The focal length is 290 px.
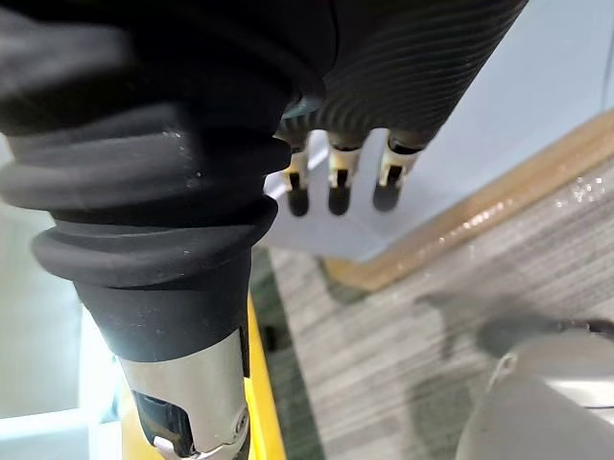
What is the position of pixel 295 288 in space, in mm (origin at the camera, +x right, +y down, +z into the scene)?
(-11, 124, 770)

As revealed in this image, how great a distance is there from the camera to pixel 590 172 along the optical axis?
477 mm

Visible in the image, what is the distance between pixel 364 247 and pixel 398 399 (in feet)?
1.063

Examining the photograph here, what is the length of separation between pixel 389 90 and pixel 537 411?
263mm

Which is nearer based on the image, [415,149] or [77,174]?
[77,174]

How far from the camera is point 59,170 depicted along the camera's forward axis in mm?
44

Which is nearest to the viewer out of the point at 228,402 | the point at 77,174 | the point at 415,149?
the point at 77,174

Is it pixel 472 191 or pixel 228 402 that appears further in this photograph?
pixel 472 191

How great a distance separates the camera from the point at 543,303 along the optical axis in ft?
1.578

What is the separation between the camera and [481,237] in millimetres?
551

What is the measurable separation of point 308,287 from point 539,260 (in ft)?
1.546

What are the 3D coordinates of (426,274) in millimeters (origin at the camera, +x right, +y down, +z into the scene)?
(260, 65, 593)

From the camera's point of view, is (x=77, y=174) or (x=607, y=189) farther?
(x=607, y=189)

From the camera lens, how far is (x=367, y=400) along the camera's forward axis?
0.609 meters

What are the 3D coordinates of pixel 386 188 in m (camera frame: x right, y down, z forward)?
(0.044, -0.027, 0.146)

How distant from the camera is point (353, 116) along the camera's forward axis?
3.49 inches

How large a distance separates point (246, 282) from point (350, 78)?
5.6cm

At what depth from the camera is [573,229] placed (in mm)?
477

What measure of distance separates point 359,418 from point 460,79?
0.681 metres

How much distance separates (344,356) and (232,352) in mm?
640

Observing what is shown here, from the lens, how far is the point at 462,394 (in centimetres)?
51.8

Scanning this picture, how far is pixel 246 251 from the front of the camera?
0.066m

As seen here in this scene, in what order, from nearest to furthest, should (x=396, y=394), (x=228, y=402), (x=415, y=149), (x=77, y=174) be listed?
(x=77, y=174) < (x=228, y=402) < (x=415, y=149) < (x=396, y=394)
